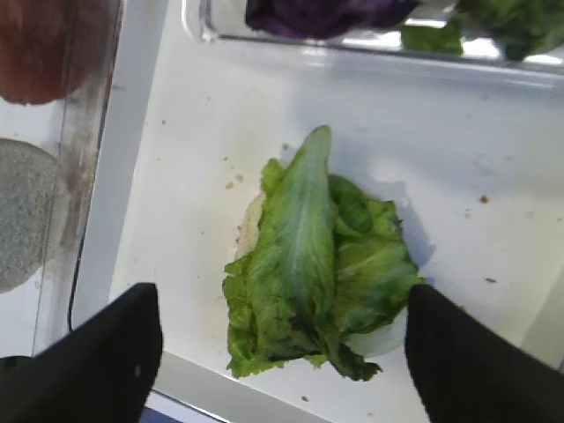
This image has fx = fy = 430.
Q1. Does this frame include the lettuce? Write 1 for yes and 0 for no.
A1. 1

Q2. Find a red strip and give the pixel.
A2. not in the image

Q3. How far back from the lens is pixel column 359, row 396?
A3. 25.5 cm

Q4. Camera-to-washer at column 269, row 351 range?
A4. not in view

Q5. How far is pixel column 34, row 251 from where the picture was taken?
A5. 25.1 cm

